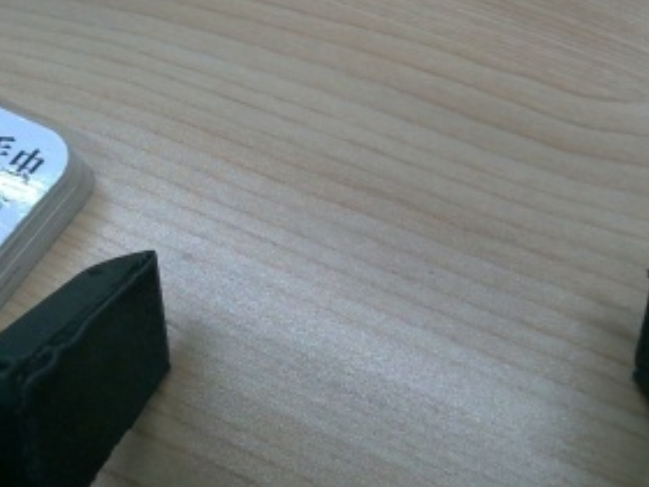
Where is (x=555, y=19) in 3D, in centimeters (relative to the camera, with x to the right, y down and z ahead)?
(6.4, -6.2, 13.4)

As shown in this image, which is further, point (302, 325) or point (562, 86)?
point (562, 86)

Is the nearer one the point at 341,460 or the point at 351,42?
the point at 341,460

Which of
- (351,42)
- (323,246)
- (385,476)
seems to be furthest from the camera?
(351,42)

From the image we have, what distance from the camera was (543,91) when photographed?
0.123 meters

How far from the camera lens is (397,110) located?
123 millimetres

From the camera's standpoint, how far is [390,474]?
0.088 meters

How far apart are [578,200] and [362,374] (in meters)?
0.061

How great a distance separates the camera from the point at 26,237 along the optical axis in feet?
0.345

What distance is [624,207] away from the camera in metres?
0.107

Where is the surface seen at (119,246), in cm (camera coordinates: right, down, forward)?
(-4.4, 0.1, 11.2)

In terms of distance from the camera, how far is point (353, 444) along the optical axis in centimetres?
9.1

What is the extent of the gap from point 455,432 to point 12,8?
0.529ft

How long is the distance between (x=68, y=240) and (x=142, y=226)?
0.016 metres

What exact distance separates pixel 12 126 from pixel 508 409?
0.118 m

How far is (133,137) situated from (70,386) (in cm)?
7.7

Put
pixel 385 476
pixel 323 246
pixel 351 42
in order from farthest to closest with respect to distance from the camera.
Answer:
pixel 351 42
pixel 323 246
pixel 385 476

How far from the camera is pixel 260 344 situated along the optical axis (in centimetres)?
10.0

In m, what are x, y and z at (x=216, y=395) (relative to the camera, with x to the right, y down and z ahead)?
(-0.020, 0.029, 0.096)

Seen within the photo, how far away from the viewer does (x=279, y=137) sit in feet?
0.398

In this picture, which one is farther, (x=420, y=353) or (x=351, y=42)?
(x=351, y=42)

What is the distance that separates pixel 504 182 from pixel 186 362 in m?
0.078

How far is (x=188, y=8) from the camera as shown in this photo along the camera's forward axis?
0.143m
